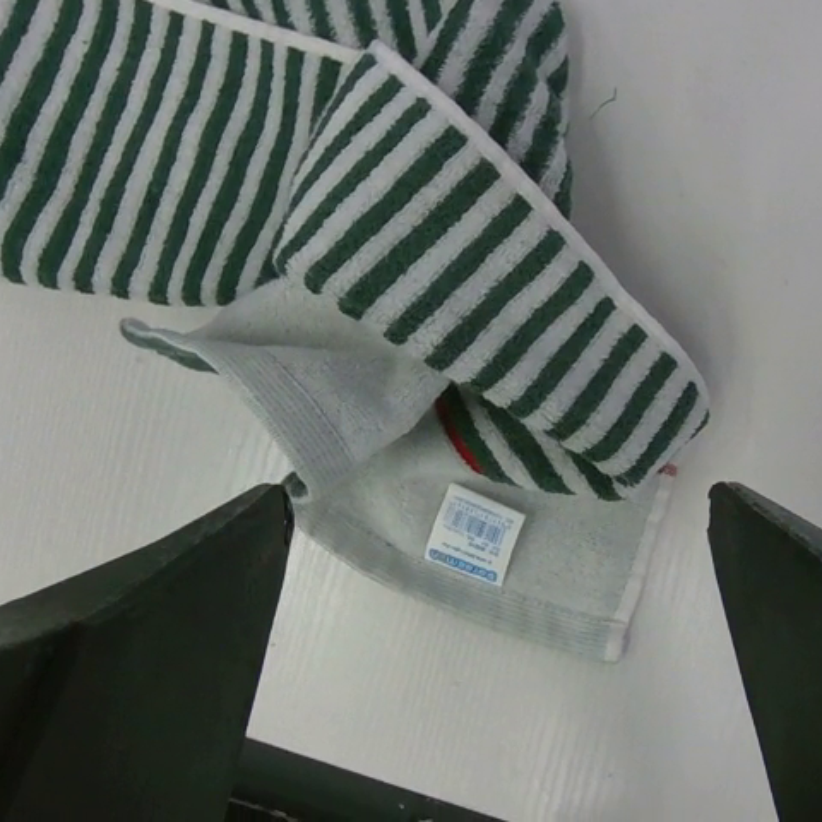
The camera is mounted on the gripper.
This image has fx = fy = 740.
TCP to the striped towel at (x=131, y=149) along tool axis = 0.207 meters
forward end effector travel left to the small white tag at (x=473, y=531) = 0.079 meters
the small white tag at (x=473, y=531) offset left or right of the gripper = left 0.011 meters
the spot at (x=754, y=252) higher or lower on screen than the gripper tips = higher
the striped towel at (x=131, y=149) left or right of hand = left
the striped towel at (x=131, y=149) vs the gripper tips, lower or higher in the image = higher
